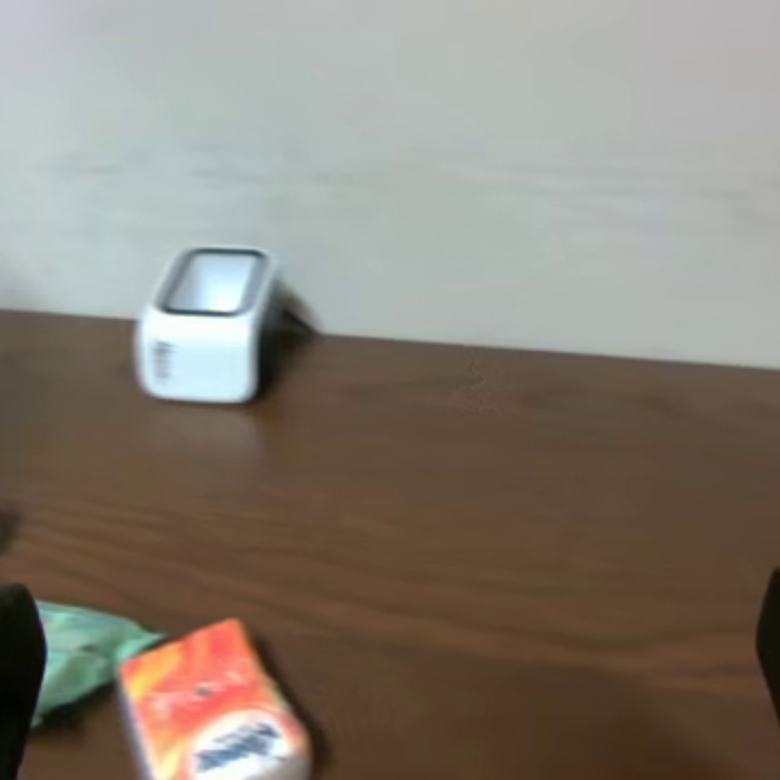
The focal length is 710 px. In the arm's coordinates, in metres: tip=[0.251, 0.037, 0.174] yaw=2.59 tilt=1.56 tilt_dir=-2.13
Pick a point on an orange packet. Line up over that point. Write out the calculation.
Orange packet: pixel (213, 724)
Going straight down, the gripper lands: below the picture
Gap right in the picture ≈ -0.064 m
Gap up in the picture ≈ 0.105 m
Picture right, in the arm's axes = (cos(yaw), sin(yaw)) = (cos(2.59), sin(2.59)) = (-0.852, 0.524)
Picture up, in the arm's axes = (-sin(yaw), cos(yaw)) = (-0.524, -0.852)
Move = gap right * picture right + gap up * picture up = -0.064 * (-0.852, 0.524) + 0.105 * (-0.524, -0.852) = (0.000, -0.123) m
Target = tip + move = (0.251, 0.037) + (0.000, -0.123) = (0.251, -0.086) m
Length of the move = sqrt(0.000^2 + (-0.123)^2) = 0.123 m
Lined up already (within 0.02 m)? 0.123 >= 0.02, so no
